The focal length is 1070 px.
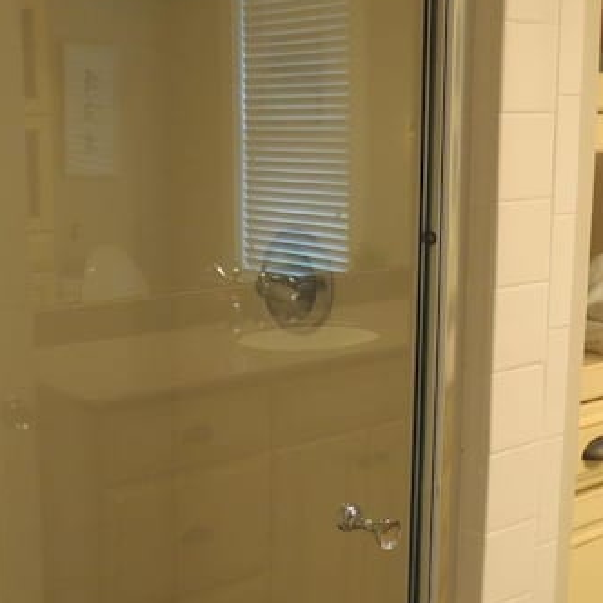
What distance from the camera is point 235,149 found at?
193cm

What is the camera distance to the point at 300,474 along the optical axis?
189cm

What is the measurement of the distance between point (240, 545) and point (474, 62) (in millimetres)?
1022

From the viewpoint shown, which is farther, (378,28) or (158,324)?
(158,324)

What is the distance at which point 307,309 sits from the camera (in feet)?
6.18

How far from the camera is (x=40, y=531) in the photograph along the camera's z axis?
1.87m

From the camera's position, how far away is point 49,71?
1.77 meters

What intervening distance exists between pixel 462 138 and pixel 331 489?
663 millimetres

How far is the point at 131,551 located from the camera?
6.68ft

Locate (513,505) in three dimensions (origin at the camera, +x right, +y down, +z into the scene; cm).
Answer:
(32, 30, 159)

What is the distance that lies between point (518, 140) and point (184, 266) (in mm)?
737

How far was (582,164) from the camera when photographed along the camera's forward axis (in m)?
1.63

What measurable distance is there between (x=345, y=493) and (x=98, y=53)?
86 centimetres

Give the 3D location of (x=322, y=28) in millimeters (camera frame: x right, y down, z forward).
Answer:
(34, -444, 1753)

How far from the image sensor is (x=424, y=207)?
4.99ft

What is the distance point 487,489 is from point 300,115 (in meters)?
0.71

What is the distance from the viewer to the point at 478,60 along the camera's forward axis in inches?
58.2

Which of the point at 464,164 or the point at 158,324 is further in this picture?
the point at 158,324

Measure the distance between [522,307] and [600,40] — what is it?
46 centimetres

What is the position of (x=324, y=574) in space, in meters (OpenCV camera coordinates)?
(0.04, 0.48, 1.86)
